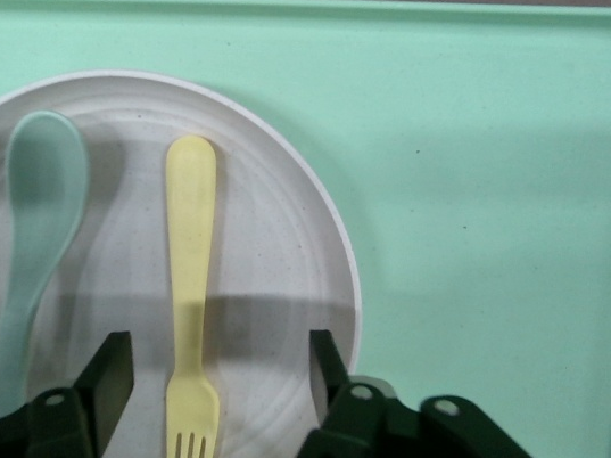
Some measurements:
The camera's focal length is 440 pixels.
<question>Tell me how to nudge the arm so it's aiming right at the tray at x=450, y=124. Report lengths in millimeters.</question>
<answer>97 right, 84 up</answer>
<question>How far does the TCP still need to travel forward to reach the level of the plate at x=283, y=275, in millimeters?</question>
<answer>36</answer>
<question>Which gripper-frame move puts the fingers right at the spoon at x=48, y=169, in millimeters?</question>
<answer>74 left, 65 up, 30 forward</answer>
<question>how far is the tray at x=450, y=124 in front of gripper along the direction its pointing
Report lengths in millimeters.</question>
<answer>34</answer>
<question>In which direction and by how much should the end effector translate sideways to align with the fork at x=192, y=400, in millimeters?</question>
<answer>15 left</answer>
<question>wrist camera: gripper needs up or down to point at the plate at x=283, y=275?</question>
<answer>up</answer>
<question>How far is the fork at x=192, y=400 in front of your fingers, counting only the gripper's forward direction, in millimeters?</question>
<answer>31</answer>
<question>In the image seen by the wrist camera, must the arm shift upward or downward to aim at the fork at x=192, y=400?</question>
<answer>down</answer>
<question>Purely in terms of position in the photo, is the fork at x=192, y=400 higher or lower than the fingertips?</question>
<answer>lower</answer>
